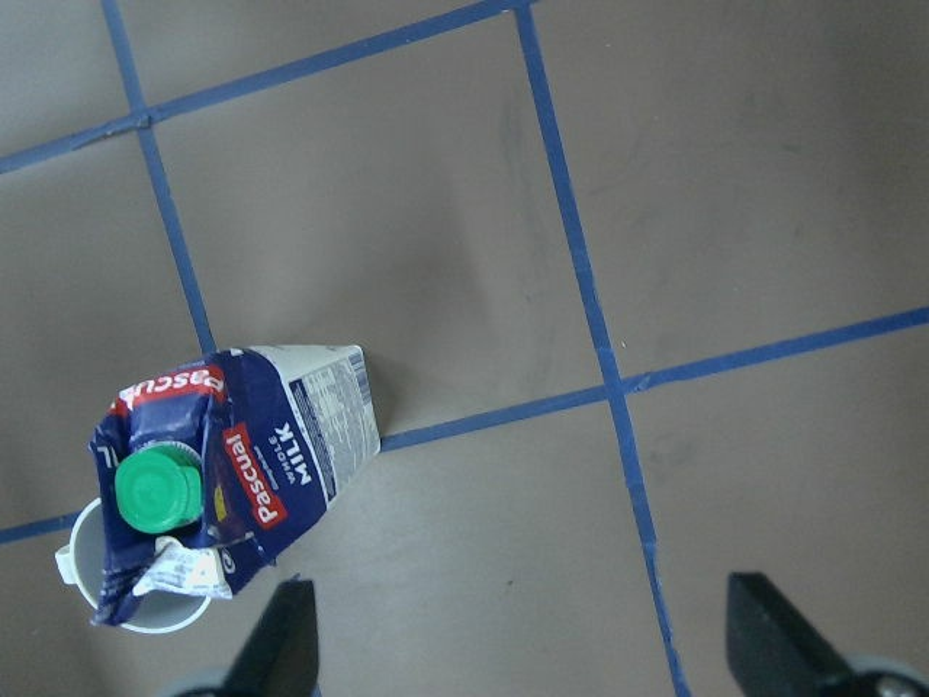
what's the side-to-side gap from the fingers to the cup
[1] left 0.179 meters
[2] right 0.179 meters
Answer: [1] left 0.179 meters
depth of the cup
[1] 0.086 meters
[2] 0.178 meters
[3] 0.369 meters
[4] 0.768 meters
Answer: [3] 0.369 meters
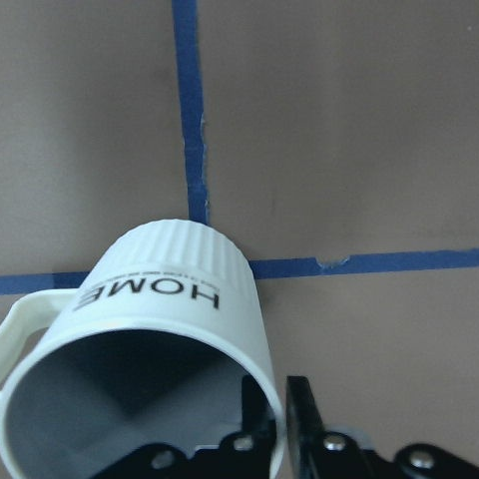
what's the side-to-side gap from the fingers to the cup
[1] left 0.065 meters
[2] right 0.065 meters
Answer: [1] left 0.065 meters
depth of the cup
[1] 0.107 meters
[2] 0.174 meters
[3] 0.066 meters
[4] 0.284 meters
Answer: [2] 0.174 meters
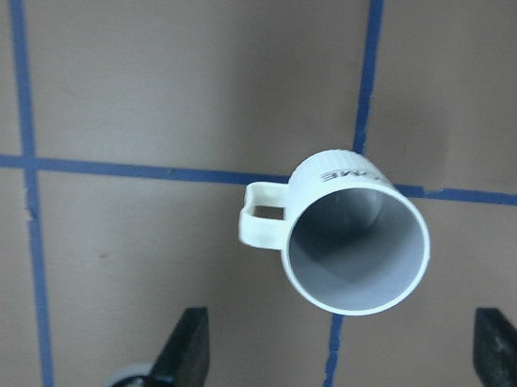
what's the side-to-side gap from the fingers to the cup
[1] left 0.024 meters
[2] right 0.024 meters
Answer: [2] right 0.024 meters
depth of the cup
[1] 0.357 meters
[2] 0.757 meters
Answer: [1] 0.357 meters
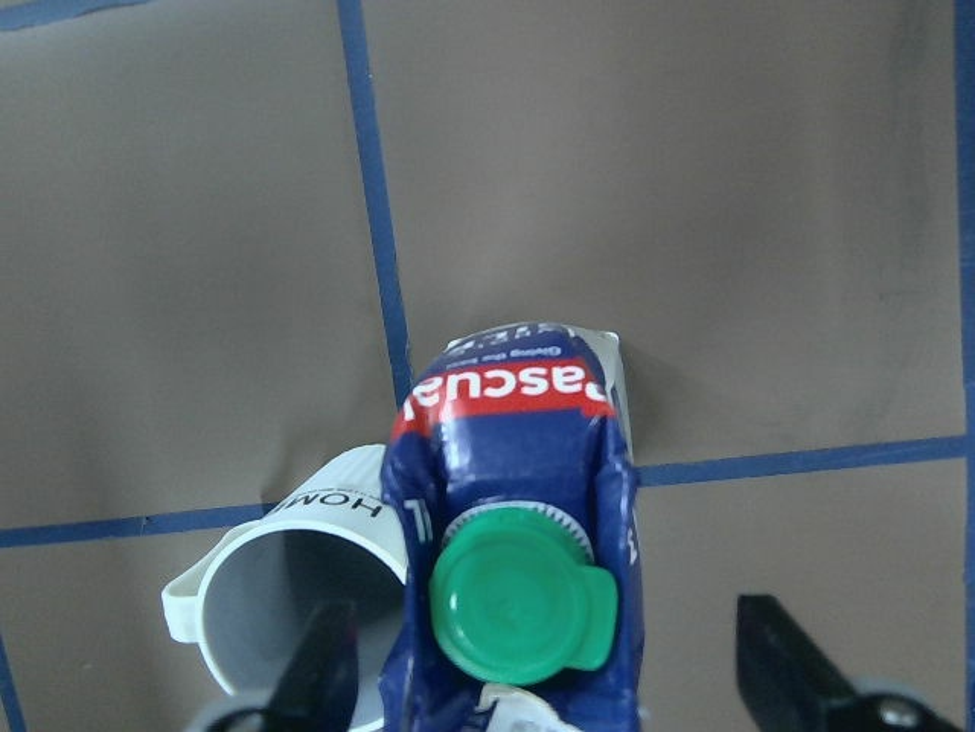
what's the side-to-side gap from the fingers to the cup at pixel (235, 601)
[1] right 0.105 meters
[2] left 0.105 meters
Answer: [2] left 0.105 meters
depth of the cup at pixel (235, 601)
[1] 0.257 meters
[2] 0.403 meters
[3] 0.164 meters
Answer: [1] 0.257 meters
